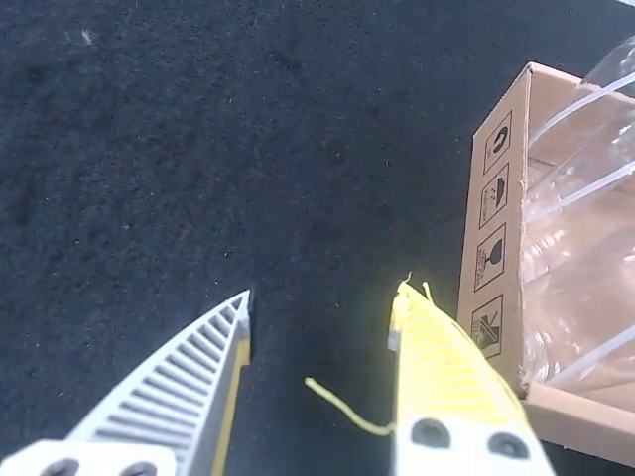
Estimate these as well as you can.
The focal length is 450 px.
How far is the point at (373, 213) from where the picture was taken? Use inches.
9 inches

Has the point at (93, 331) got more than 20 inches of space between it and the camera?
no

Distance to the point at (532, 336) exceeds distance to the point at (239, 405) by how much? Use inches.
1 inch

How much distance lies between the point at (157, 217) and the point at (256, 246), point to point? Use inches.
2 inches

